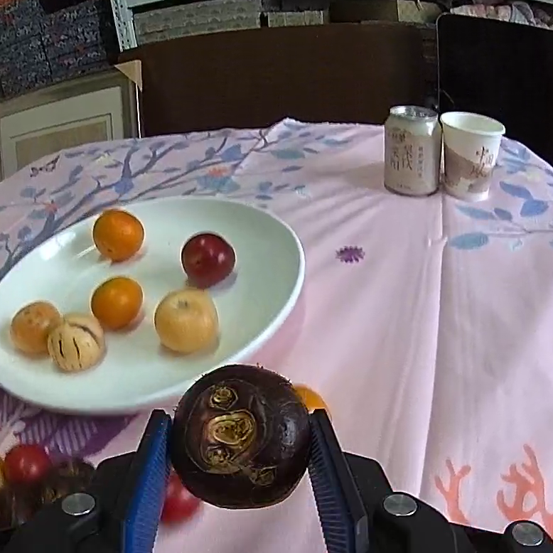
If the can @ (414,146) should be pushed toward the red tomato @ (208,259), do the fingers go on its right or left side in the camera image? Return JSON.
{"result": "right"}
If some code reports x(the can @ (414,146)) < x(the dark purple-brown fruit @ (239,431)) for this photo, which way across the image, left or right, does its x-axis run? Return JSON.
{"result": "left"}
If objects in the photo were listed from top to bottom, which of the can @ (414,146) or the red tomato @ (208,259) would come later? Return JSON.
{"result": "the red tomato"}
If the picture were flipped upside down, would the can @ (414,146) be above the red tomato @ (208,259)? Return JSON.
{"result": "no"}
